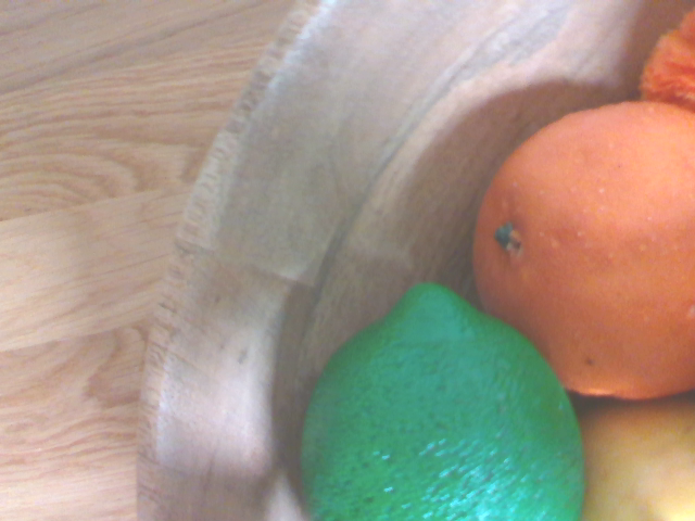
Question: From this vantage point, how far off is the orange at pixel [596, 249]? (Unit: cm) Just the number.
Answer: 15.0

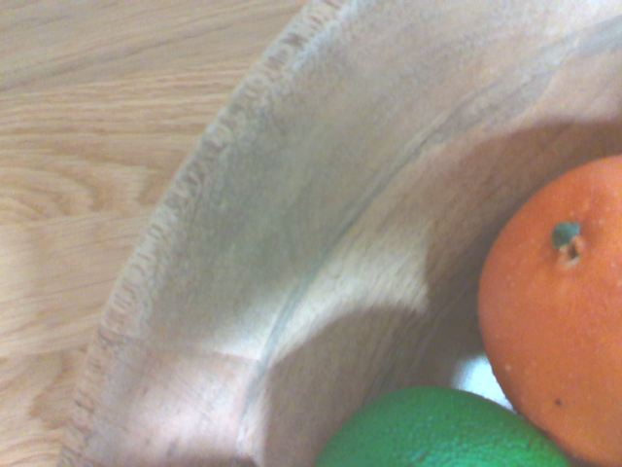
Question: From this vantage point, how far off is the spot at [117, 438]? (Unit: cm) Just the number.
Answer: 11.1

